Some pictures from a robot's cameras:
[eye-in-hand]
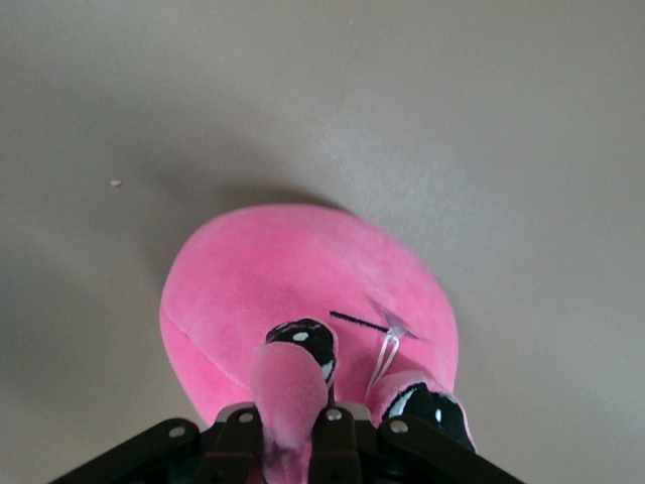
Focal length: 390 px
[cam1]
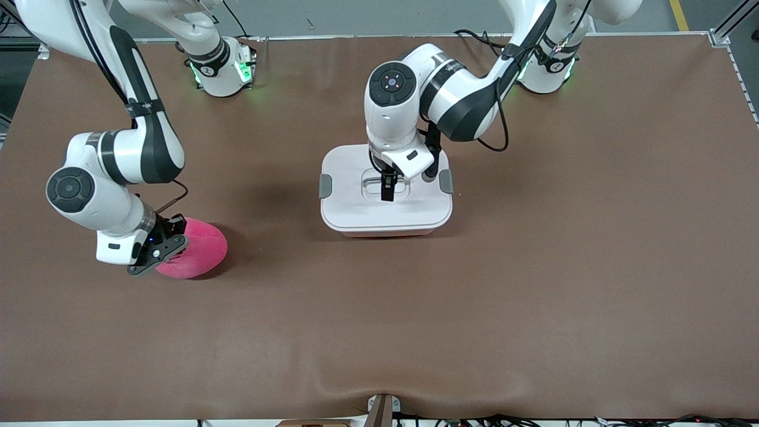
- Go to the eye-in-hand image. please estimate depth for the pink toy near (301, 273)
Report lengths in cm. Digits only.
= 24.5
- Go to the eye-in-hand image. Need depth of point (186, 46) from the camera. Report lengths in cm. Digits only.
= 27.1
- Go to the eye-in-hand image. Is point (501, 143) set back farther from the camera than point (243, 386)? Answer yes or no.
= Yes.
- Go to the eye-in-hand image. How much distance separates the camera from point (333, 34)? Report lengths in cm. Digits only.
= 27.3
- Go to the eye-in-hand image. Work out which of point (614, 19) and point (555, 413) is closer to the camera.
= point (614, 19)
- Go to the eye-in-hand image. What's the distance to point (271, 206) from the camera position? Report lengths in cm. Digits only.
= 29.2
